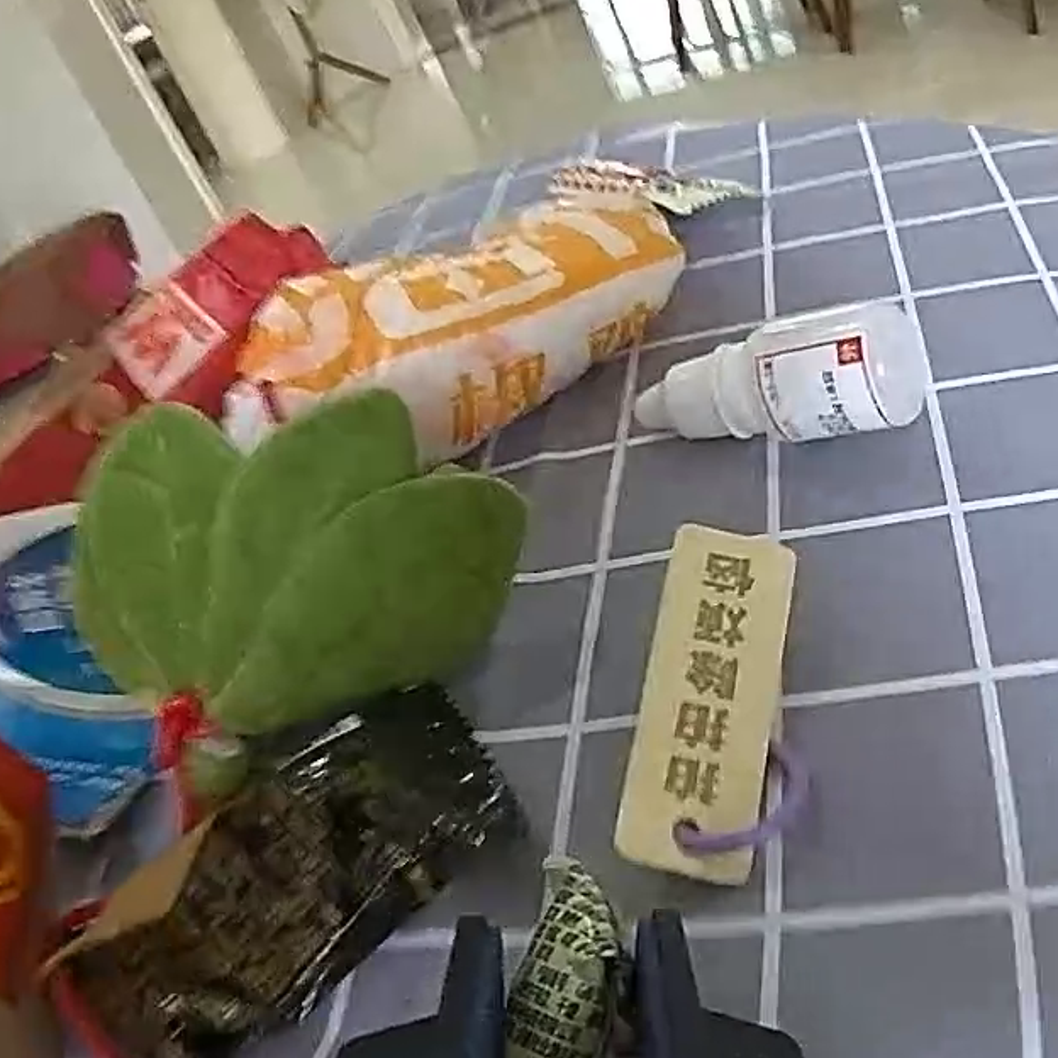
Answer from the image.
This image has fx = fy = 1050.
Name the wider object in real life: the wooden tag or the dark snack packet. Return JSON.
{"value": "dark snack packet"}
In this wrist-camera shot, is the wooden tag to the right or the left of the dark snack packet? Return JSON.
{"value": "right"}
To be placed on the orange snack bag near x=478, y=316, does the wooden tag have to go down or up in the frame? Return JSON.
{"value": "up"}
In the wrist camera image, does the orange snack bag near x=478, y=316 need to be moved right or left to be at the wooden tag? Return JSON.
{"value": "right"}
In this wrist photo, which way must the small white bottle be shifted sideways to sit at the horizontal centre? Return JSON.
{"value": "left"}
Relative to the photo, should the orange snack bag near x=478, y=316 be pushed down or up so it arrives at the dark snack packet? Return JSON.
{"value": "down"}
